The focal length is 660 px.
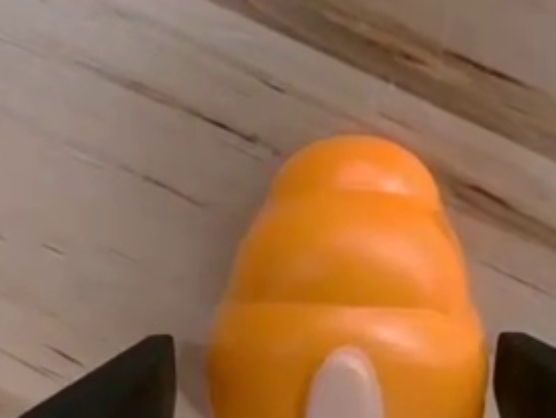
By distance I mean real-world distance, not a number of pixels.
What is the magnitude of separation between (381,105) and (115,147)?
1.77 inches

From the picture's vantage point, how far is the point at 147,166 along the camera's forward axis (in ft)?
0.371

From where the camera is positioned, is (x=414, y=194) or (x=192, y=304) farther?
(x=192, y=304)

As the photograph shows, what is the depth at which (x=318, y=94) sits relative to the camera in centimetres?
10.5

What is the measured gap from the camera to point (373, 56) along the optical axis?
10.2cm

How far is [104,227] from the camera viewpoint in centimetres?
11.8

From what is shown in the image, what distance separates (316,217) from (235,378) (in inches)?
1.00

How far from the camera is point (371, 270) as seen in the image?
89 millimetres

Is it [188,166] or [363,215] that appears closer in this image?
[363,215]

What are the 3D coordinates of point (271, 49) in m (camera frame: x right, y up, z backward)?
(-0.001, 0.024, -0.103)

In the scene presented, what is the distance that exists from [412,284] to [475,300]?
0.028 m

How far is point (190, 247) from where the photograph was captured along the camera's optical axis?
0.383ft

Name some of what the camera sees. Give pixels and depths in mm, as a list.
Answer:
- orange toy fruit (353, 370): 85 mm

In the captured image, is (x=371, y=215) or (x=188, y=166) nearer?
(x=371, y=215)

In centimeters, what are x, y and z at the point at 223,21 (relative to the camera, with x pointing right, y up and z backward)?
(-0.8, 2.9, -10.3)

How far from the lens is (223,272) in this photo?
0.118m

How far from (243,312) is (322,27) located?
44 millimetres

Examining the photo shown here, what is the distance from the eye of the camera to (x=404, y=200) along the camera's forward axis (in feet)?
0.309
